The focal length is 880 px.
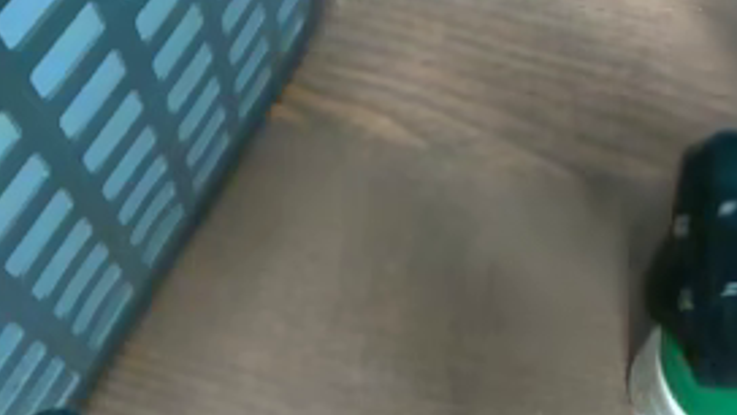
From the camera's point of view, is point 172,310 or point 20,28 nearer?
point 20,28

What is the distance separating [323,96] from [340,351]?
0.425ft

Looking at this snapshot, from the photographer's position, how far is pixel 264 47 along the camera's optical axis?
375 mm

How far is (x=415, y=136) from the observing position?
0.434 metres

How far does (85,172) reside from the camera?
0.275 metres

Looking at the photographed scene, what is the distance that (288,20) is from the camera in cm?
38.6

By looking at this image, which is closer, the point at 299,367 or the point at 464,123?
the point at 299,367

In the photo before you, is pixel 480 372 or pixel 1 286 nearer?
pixel 1 286

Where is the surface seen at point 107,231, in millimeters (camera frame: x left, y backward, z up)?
(85, -310, -7)

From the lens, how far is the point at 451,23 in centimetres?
46.0

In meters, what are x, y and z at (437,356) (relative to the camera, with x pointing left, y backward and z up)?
(-0.032, -0.390, -0.065)

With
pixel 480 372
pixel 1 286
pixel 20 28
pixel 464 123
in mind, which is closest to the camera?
pixel 20 28

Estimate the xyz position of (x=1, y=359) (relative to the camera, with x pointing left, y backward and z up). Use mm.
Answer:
(107, -283, -44)

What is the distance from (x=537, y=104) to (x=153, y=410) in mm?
225

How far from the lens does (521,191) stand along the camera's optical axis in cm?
41.8

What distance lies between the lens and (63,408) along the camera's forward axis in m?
0.351

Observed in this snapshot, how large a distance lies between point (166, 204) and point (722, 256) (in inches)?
8.37

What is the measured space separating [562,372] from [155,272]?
176mm

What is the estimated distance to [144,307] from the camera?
0.397m

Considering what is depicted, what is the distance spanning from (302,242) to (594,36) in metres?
0.186

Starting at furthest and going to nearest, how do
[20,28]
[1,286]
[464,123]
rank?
[464,123] > [1,286] > [20,28]

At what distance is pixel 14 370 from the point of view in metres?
0.295

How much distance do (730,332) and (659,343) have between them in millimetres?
104
